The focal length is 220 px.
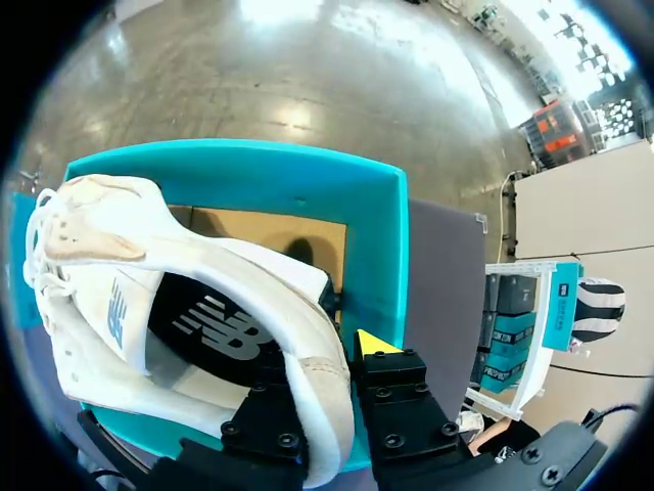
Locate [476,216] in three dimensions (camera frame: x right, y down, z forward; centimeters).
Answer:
(28.6, -7.4, 38.6)

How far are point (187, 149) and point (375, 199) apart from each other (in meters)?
0.171

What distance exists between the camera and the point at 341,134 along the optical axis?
1.197m

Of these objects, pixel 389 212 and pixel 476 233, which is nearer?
pixel 389 212

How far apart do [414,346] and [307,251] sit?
232mm

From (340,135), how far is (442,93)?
1464 millimetres

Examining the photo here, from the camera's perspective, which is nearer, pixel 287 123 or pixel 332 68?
pixel 287 123

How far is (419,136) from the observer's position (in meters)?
1.401

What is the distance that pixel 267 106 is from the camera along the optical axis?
105.1cm

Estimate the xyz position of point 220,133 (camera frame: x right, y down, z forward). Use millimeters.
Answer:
(-694, -676, 955)

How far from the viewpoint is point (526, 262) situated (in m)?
0.784

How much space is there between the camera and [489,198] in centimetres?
160.3

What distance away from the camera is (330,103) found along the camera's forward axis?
1192mm

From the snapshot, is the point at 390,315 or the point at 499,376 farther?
the point at 499,376

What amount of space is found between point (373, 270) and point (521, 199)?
7.205 ft

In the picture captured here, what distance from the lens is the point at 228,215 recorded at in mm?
244

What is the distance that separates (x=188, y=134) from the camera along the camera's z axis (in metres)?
0.891

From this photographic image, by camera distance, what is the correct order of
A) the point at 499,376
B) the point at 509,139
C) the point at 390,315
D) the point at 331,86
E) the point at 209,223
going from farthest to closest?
the point at 509,139 > the point at 331,86 > the point at 499,376 > the point at 209,223 > the point at 390,315

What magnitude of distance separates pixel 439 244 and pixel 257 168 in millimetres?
310

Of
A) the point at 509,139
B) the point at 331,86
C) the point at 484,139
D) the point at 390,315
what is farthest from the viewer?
the point at 509,139

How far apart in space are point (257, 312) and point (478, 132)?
257.0 cm

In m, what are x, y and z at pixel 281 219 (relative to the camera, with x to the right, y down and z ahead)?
(-0.076, -0.041, 0.265)

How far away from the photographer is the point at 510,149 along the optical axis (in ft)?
6.310
